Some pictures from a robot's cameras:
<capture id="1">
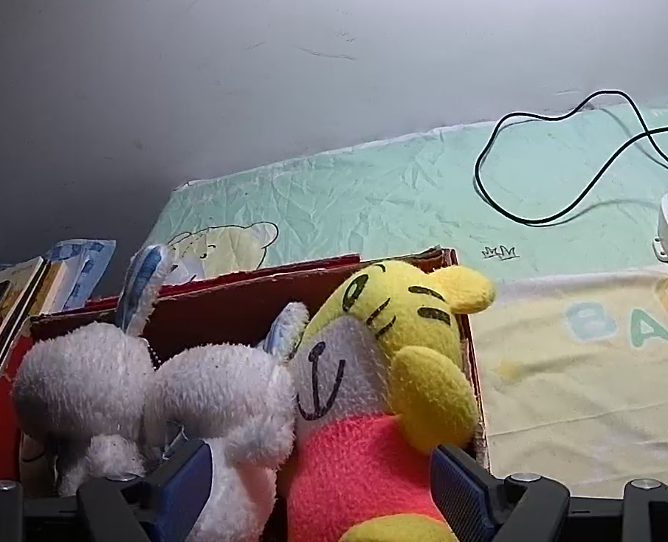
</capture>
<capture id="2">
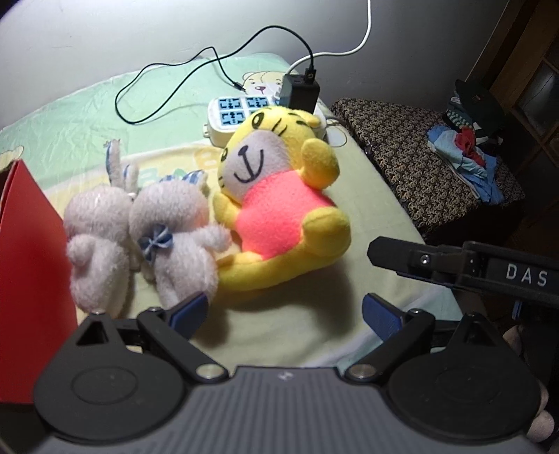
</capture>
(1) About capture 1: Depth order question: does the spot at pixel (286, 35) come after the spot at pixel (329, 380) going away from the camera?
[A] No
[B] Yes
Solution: [B]
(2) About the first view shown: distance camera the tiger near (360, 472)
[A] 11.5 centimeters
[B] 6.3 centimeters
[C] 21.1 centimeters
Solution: [C]
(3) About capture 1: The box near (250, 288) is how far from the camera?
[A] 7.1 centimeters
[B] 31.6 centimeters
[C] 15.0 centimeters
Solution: [B]
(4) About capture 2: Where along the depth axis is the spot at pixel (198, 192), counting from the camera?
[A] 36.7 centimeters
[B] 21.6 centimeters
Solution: [B]
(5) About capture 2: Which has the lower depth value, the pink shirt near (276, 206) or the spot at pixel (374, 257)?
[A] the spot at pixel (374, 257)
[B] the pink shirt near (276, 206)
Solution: [A]
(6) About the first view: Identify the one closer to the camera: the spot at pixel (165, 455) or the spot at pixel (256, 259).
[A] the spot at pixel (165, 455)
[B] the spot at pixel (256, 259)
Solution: [A]
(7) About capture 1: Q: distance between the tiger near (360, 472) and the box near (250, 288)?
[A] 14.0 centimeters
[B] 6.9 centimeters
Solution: [A]
